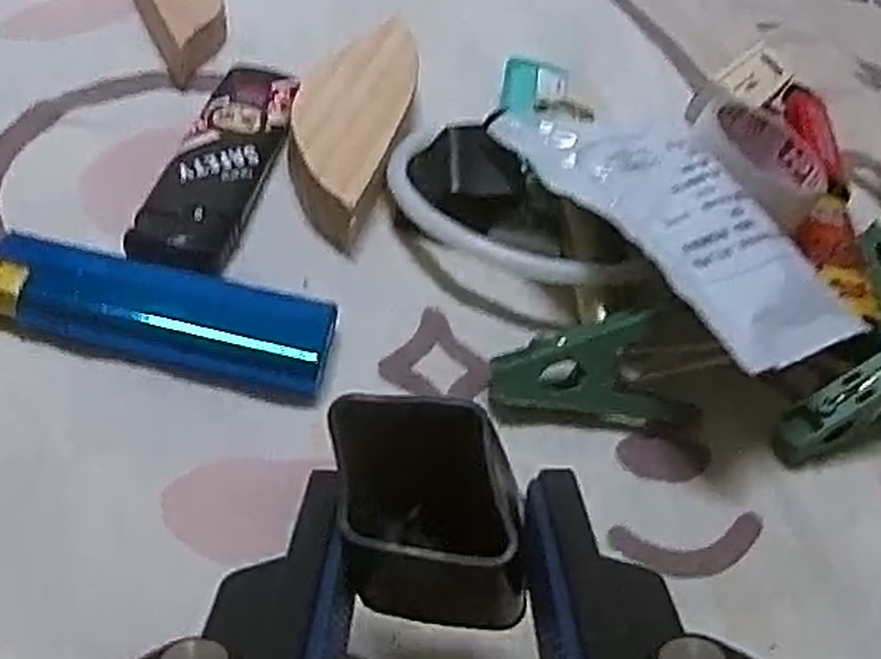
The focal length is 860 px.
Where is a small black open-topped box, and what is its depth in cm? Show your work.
Location: (430, 511)
Edge pixels: (417, 398), (441, 625)
Size in pixels = sqrt((441 - 417)^2 + (625 - 398)^2) = 228 px
Physical size ≈ 3.2 cm
Distance = focal length * physical size / size in pixels = 860 * 3.2 / 228 = 12.1 cm
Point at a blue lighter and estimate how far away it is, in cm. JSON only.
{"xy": [157, 311], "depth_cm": 18.2}
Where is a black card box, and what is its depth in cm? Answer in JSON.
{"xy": [216, 164], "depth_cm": 21.8}
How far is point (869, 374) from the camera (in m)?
0.198
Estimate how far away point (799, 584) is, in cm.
17.0
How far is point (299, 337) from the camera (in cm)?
18.4
